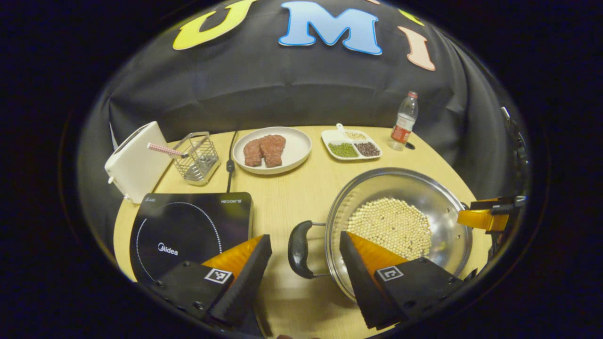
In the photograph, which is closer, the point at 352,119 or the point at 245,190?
the point at 245,190

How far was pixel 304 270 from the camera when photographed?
124mm

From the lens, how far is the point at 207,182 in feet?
1.04

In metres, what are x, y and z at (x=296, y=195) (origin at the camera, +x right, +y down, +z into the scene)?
(-0.009, 0.055, 0.304)

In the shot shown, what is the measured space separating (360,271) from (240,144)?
43.2 cm

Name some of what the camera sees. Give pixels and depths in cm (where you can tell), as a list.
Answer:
- induction cooktop (188,233): 16.7 cm
- tabletop (292,198): 29.8 cm
- wire basket (198,155)
- white toaster (134,162)
- divided dish (351,145): 42.1 cm
- water bottle (404,121)

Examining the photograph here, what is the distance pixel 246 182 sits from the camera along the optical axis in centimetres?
33.0

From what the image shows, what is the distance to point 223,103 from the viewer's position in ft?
1.39

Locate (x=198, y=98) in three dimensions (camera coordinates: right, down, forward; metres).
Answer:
(-0.365, -0.293, 0.382)

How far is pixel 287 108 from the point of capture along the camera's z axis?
0.48m

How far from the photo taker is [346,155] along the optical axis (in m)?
0.39

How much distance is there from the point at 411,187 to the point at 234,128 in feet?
1.93

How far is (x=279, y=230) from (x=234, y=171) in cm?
20.8

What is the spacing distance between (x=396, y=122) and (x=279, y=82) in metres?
0.40

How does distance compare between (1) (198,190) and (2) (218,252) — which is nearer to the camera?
(2) (218,252)

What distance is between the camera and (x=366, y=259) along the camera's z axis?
90 millimetres

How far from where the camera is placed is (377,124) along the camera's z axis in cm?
55.1

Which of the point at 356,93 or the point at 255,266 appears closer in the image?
the point at 255,266
